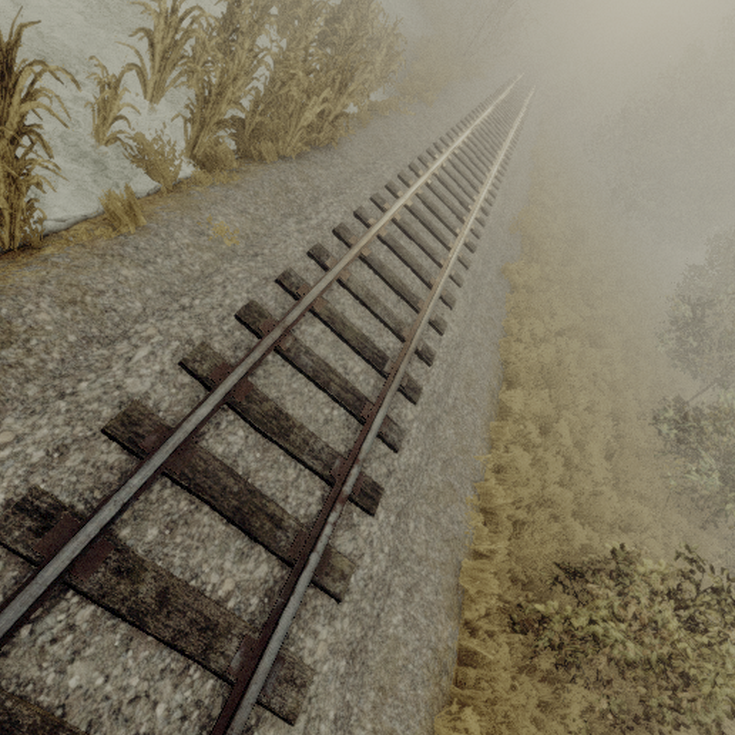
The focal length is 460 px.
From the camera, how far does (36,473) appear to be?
3195 mm

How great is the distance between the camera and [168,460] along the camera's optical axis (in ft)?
12.2

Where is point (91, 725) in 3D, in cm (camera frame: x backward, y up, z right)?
(-261, -216, -166)

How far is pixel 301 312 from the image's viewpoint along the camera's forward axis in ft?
18.2

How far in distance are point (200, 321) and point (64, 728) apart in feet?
11.4

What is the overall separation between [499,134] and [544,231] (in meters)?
5.88

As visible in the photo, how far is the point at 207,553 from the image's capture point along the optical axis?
357cm

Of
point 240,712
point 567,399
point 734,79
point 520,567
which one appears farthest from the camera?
point 734,79

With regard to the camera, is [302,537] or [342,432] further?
[342,432]

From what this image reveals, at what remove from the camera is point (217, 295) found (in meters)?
5.25

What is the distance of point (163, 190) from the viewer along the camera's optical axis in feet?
21.0

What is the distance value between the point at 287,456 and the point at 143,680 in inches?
84.4

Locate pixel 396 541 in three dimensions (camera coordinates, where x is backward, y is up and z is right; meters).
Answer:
(-4.90, -1.94, 0.33)

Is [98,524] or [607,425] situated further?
[607,425]

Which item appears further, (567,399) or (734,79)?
(734,79)

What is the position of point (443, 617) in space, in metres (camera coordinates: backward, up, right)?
(-4.85, -2.79, 0.85)

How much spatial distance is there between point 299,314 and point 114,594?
3.45 m

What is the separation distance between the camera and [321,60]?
871 centimetres

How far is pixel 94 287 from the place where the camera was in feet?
14.7

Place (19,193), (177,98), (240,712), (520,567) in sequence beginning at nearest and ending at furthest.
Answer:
(240,712)
(19,193)
(520,567)
(177,98)

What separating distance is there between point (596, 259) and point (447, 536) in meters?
21.1

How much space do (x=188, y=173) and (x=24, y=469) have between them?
18.7 feet

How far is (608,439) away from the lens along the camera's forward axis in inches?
446
